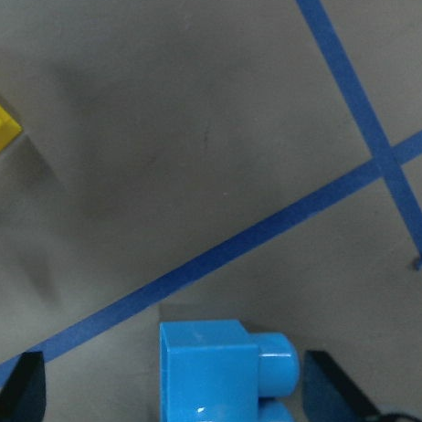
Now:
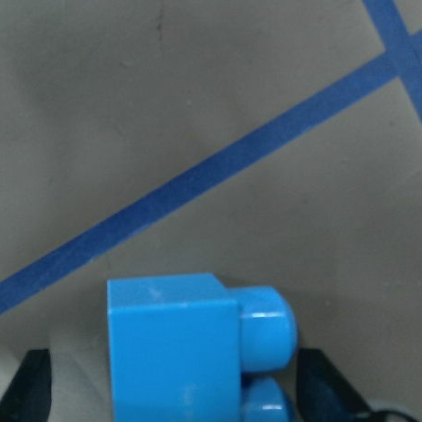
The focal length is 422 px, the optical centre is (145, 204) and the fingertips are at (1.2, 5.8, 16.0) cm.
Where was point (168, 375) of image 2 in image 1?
[207, 395]
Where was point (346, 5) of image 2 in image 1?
[343, 124]
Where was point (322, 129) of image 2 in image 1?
[324, 214]
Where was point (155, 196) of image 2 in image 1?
[198, 261]
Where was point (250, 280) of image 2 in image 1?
[266, 326]
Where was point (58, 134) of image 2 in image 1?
[128, 214]
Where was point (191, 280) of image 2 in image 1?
[222, 326]
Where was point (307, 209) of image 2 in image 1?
[311, 273]
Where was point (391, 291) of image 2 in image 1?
[373, 338]
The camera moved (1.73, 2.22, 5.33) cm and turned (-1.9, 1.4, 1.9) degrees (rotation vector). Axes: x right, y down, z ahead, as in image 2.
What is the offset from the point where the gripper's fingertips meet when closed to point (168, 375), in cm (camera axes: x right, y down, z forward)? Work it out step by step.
In image 1: (207, 395)
Lens distortion: small
With the camera's turn undone = (207, 395) rotated by (1.9, -1.4, -1.9) degrees = (202, 376)
Disparity in x = 202 - 168 = 34 px
Pixels from centre = 202 - 145 = 57 px
Depth = (focal length · move right - pixels from centre · move ahead) / disparity = (422 · 1.73 - 57 · 5.33) / 34 = (730.06 - 303.81) / 34 = 426.25 / 34 = 12.5 cm
Right of the camera = (x - centre x) · depth / focal length = (168 - 145) · 12.5 / 422 = 0.7 cm
Down from the camera = (y - centre y) · depth / focal length = (375 - 204) · 12.5 / 422 = 5.1 cm
Offset = (right, down, depth) - fingertips = (0.7, 5.1, 12.5) - (1.2, 5.8, 16.0) = (-0.5, -0.7, -3.5) cm
Between the fingers? maybe
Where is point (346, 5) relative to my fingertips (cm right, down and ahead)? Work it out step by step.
In image 1: (343, 124)
Lens distortion: small
With the camera's turn undone = (343, 124) rotated by (1.9, -1.4, -1.9) degrees = (329, 104)
Disparity in y = 104 - 5 = 99 px
Pixels from centre = 104 - 204 = -100 px
Depth = (focal length · move down - pixels from centre · move ahead) / disparity = (422 · 2.22 - (-100) · 5.33) / 99 = (936.84 - (-533)) / 99 = 1469.84 / 99 = 14.8 cm
Right of the camera = (x - centre x) · depth / focal length = (346 - 145) · 14.8 / 422 = 7.0 cm
Down from the camera = (y - centre y) · depth / focal length = (5 - 204) · 14.8 / 422 = -7.0 cm
Offset = (right, down, depth) - fingertips = (7.0, -7.0, 14.8) - (1.2, 5.8, 16.0) = (5.8, -12.8, -1.2) cm
Between the fingers? no
